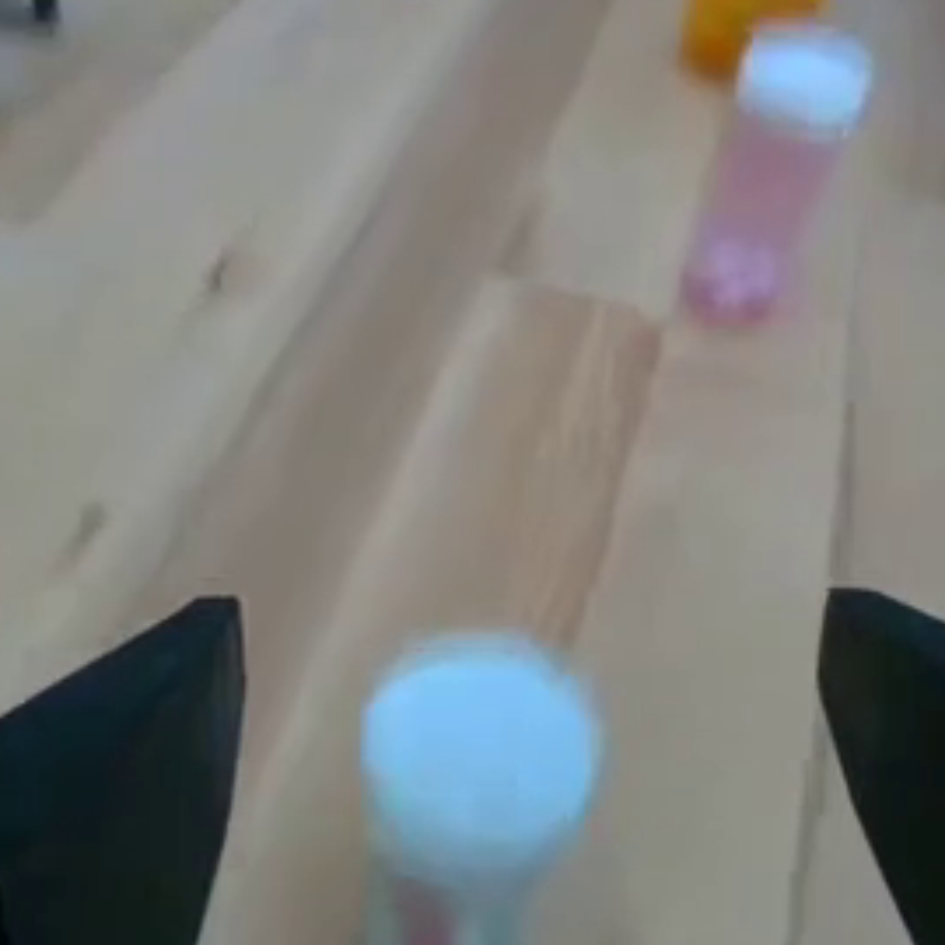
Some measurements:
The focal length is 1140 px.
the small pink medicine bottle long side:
6.9 cm
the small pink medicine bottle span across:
2.3 cm
